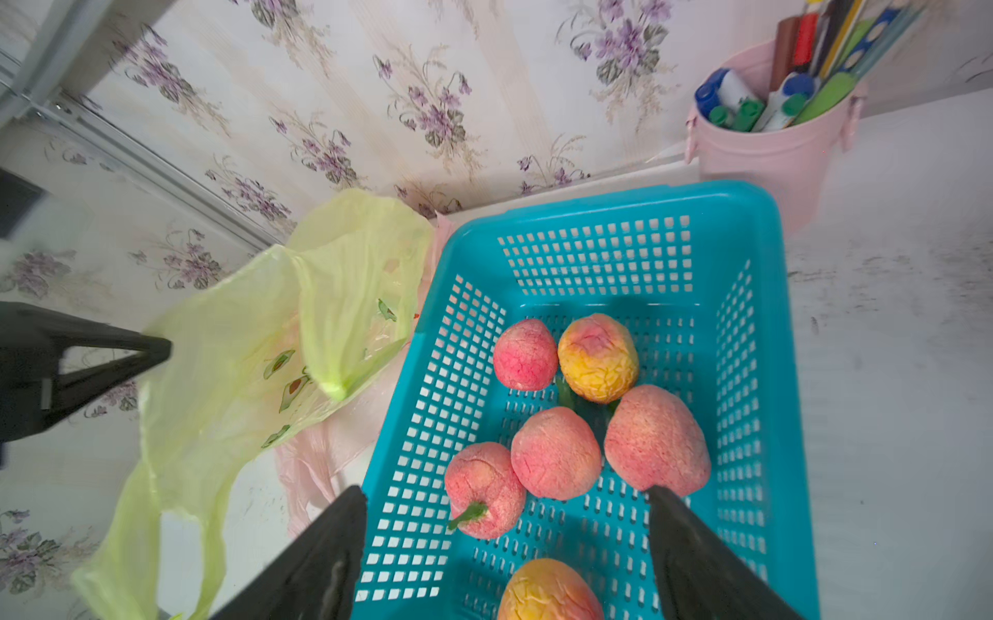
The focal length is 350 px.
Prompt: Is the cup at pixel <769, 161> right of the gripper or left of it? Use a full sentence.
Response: Compared with the jaws, the cup at pixel <769, 161> is off to the right.

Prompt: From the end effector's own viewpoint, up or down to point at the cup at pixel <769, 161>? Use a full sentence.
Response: The gripper, to aim squarely at the cup at pixel <769, 161>, must move in the image up.

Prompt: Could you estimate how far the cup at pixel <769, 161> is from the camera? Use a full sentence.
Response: In this image, the depth of the cup at pixel <769, 161> is roughly 245 millimeters.

